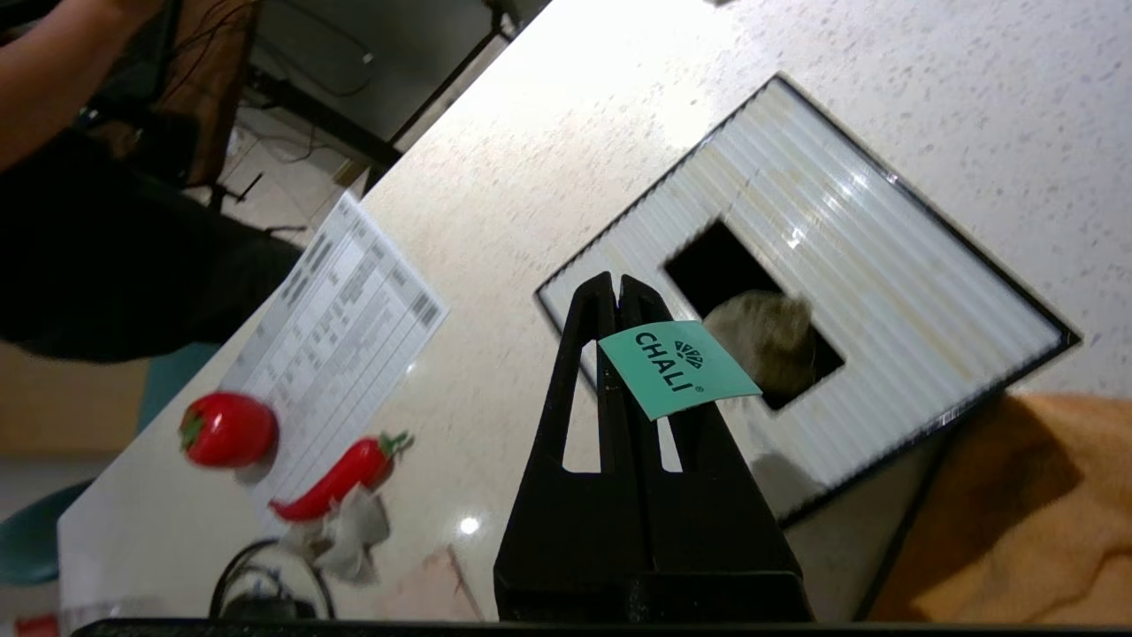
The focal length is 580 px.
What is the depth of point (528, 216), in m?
0.462
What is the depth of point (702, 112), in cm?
40.2
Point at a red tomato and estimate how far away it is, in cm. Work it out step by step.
Position in the image: (228, 430)
Endpoints: (228, 392), (228, 469)
Span in the image = 469 - 392 = 77 px
Physical span ≈ 7.1 cm
Depth = focal length · physical span / span in the image = 580 · 7.1 / 77 = 53.5 cm
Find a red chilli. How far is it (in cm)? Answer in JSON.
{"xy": [340, 468], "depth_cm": 47.2}
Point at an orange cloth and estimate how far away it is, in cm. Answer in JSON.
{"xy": [1018, 512], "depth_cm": 25.7}
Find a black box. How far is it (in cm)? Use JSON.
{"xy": [892, 291], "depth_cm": 18.4}
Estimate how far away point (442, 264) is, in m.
0.499
